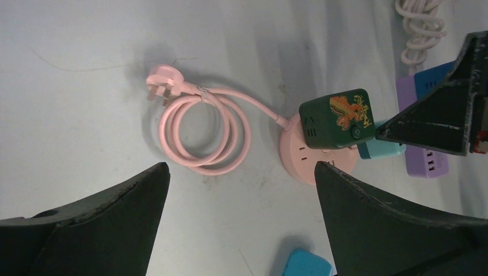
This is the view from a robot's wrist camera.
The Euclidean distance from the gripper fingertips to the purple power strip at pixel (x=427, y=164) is 35 centimeters.
